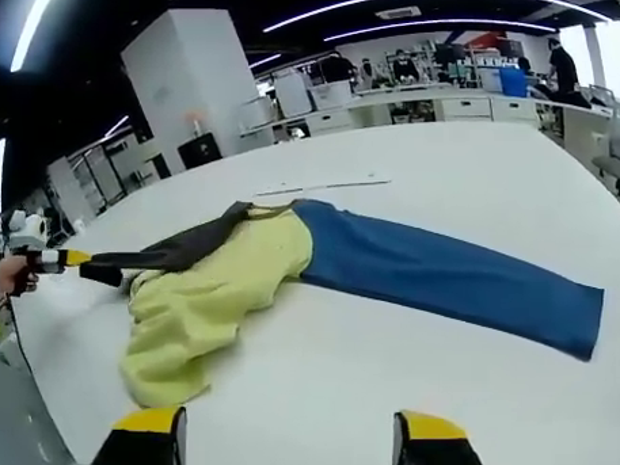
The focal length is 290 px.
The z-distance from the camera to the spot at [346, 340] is 21.5 cm.
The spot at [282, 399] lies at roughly 18.0 cm from the camera.
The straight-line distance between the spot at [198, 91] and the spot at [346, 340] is 300.3 cm.
